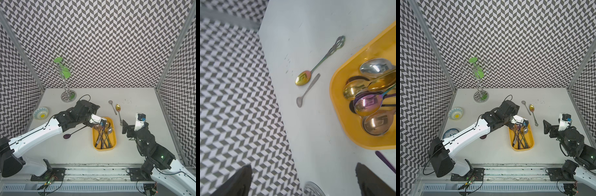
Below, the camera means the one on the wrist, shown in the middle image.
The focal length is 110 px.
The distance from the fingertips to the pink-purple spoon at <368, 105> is 19.7 cm.
